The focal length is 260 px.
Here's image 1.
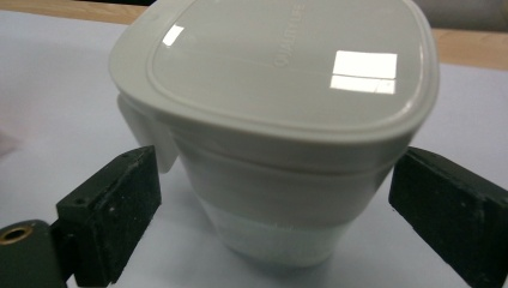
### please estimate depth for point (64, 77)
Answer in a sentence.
Point (64, 77) is at a depth of 26.1cm.

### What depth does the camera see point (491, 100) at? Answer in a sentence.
From where the picture was taken, point (491, 100) is about 19.7cm away.

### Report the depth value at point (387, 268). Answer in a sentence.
Looking through the camera, point (387, 268) is about 13.7cm away.

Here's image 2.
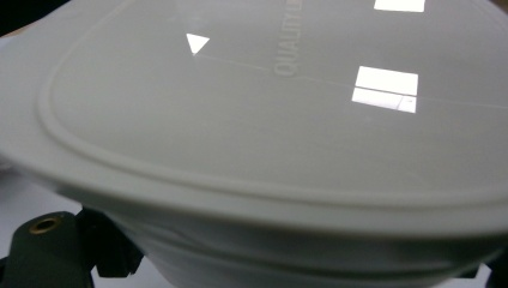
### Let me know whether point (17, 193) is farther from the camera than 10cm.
Yep.

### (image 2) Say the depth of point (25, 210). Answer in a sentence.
The range from the camera to point (25, 210) is 19.3cm.

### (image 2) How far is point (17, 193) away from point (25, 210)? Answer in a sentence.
Point (17, 193) and point (25, 210) are 2.1cm apart.

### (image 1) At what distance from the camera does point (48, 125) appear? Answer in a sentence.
Along the camera's viewing axis, point (48, 125) is 22.2cm out.

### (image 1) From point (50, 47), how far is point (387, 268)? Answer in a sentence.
Between point (50, 47) and point (387, 268), the distance is 38.7cm.

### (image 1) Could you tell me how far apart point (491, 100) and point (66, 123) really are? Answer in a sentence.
The real-world distance between point (491, 100) and point (66, 123) is approximately 34.3cm.

